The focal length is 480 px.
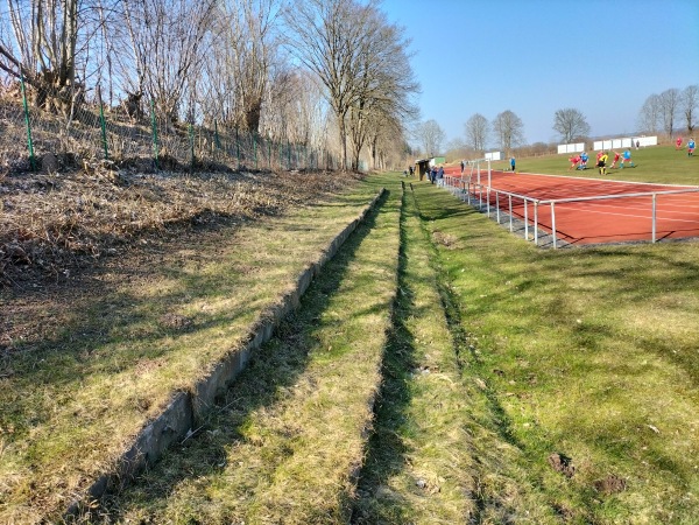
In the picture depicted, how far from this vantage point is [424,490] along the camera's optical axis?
305 centimetres

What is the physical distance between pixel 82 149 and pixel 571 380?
9.33m

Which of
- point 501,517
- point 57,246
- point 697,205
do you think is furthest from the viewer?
point 697,205

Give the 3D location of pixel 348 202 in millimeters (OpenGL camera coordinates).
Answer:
(-23, 2357, -18859)

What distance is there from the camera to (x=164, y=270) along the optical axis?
625 centimetres

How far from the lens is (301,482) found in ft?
9.39

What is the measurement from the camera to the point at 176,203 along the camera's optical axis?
29.9 feet

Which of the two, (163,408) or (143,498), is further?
(163,408)

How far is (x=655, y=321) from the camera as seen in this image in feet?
18.7

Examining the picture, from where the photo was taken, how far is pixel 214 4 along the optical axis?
1777 centimetres

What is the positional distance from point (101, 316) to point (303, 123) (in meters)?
42.8

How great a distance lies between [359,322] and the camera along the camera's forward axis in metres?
5.78

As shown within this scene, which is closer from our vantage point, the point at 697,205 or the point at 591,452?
the point at 591,452

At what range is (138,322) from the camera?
4523 mm

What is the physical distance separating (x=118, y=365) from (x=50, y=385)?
0.47 meters

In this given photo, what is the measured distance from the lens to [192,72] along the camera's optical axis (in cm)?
1750

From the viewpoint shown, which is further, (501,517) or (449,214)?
(449,214)

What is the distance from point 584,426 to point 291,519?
2617 millimetres

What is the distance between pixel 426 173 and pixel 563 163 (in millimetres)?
21353

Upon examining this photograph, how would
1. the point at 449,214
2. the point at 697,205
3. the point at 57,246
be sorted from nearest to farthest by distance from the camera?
the point at 57,246
the point at 697,205
the point at 449,214

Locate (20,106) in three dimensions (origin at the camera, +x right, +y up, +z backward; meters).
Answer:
(-7.22, 3.41, -10.54)

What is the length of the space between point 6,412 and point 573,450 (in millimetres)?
3928

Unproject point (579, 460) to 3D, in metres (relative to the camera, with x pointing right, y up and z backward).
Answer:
(1.69, -1.45, -3.53)
